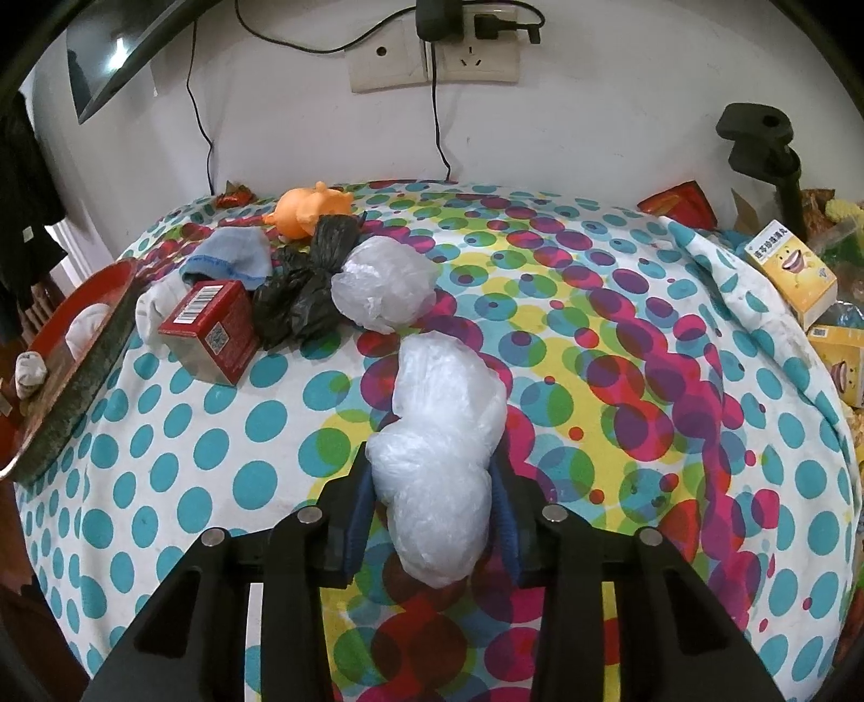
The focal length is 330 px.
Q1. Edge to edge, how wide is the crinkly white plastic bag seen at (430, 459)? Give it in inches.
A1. 1.5 inches

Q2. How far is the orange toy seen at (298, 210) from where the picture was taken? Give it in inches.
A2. 9.1 inches

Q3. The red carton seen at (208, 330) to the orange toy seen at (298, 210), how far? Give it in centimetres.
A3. 14.1 centimetres

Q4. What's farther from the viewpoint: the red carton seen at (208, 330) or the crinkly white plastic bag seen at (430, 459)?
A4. The red carton

